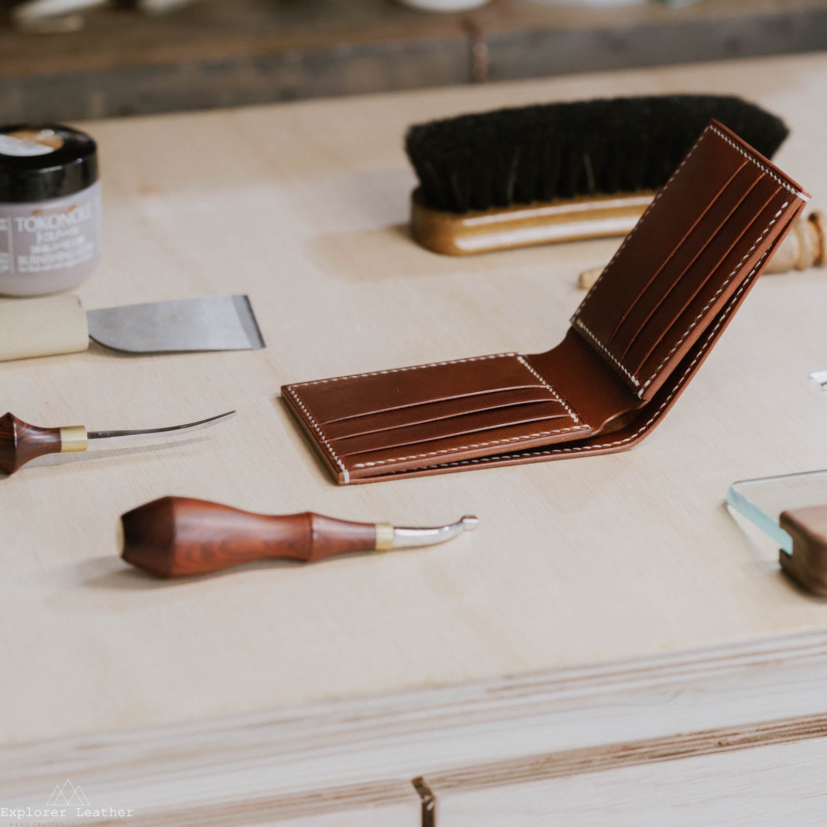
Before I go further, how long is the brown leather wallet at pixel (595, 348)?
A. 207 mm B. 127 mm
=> A.
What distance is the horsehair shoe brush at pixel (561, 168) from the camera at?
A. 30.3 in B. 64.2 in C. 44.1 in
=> A.
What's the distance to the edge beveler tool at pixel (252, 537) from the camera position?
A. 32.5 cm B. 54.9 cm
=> B.
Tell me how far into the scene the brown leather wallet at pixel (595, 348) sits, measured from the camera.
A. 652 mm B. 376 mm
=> A.
